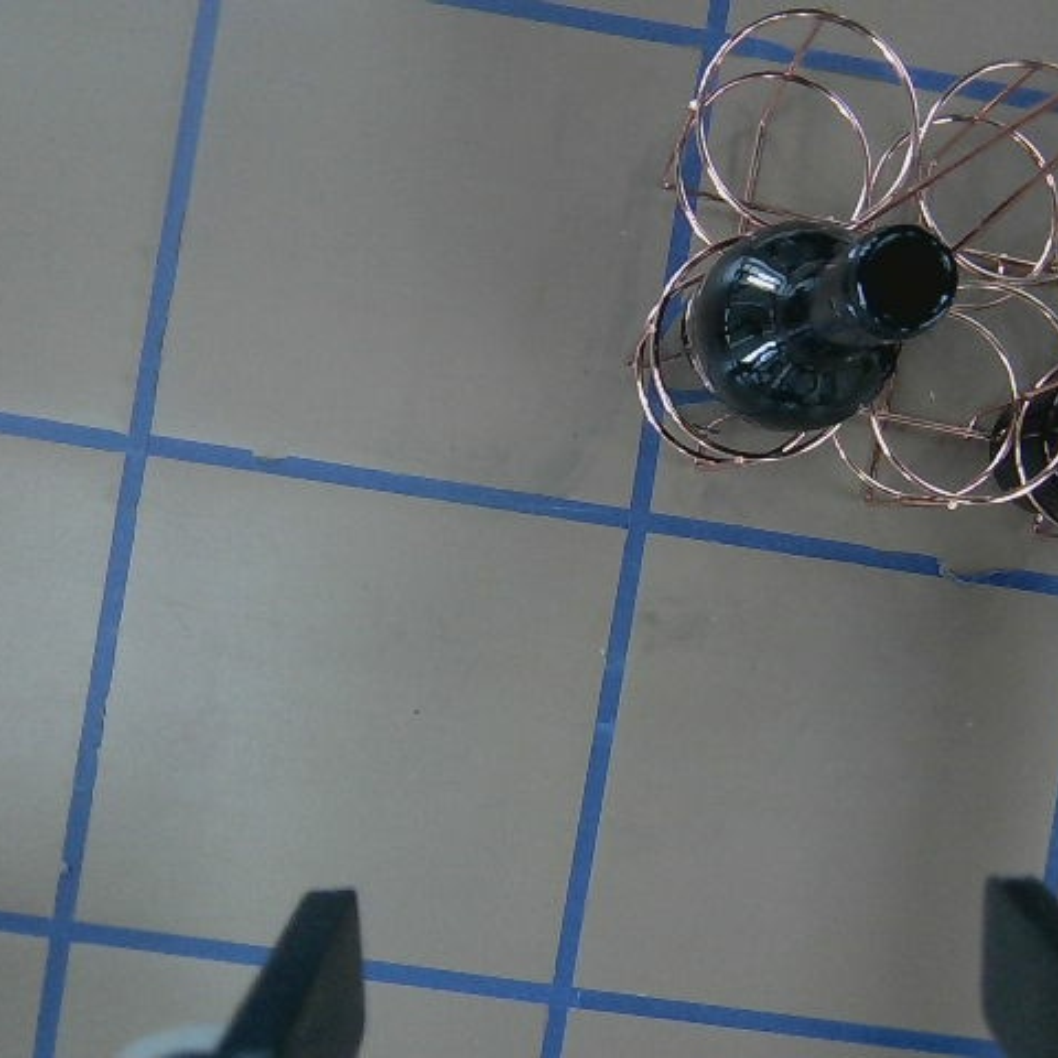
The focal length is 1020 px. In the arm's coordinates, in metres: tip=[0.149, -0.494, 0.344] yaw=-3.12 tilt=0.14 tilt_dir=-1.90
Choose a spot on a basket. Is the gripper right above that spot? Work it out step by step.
Basket: at (915, 155)
Spot straight below the gripper: (584, 673)
Gap right in the image: about 0.155 m
Gap up in the image: about 0.240 m
Image right, in the arm's axes = (cos(yaw), sin(yaw)) = (cos(-3.12), sin(-3.12)) = (-1.000, -0.022)
Image up, in the arm's axes = (-sin(yaw), cos(yaw)) = (0.022, -1.000)
Move = gap right * image right + gap up * image up = 0.155 * (-1.000, -0.022) + 0.240 * (0.022, -1.000) = (-0.150, -0.243) m
Target = tip + move = (0.149, -0.494) + (-0.150, -0.243) = (-0.001, -0.737) m
Length of the move = sqrt((-0.150)^2 + (-0.243)^2) = 0.286 m
Lined up (within 0.02 m)? 0.286 >= 0.02, so no
